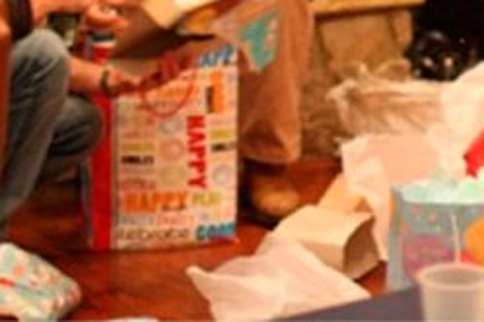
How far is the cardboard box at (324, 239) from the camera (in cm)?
591.4
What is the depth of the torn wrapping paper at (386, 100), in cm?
700.7
